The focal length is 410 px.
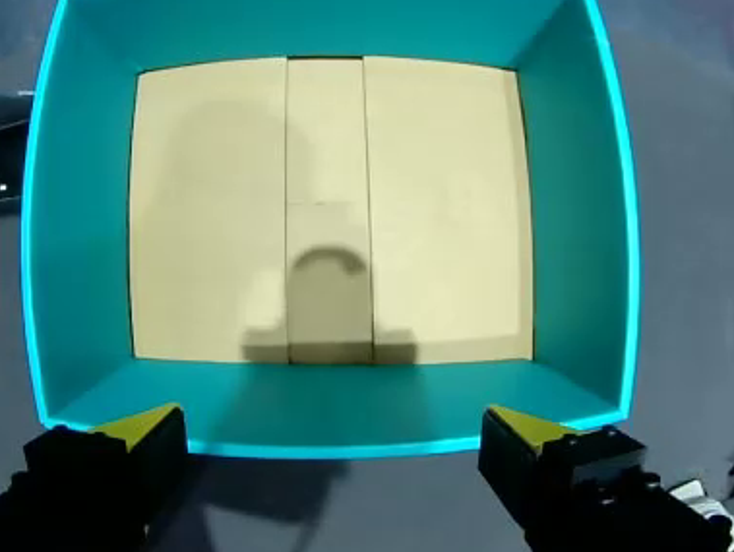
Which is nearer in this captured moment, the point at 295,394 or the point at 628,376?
the point at 628,376

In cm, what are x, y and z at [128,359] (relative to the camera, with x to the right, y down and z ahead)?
(-20.8, 7.4, 31.1)

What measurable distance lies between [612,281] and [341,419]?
18.9 centimetres

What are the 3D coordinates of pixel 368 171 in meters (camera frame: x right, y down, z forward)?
(0.002, -0.086, 0.329)

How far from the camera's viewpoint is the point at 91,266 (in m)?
0.26

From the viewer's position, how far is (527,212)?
340 millimetres

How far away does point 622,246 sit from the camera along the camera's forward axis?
8.49 inches

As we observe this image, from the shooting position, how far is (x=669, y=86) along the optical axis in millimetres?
351

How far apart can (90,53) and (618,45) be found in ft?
1.70

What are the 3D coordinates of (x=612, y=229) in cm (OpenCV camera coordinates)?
(15.5, -2.8, 22.4)

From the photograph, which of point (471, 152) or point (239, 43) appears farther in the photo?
point (471, 152)

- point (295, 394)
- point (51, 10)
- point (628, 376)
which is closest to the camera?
point (628, 376)

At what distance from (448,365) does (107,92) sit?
363 mm

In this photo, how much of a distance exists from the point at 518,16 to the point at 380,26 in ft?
0.35

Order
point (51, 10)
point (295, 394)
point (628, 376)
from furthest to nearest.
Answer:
1. point (51, 10)
2. point (295, 394)
3. point (628, 376)

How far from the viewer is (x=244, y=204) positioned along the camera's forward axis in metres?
0.32

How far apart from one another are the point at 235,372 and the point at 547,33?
36.6cm

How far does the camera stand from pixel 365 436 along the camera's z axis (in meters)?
0.21

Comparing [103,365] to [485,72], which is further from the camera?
[485,72]

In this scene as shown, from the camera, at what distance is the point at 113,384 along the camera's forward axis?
257 millimetres

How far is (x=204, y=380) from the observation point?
283mm

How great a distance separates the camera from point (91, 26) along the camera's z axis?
21.6 cm

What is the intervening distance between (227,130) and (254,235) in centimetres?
9.4
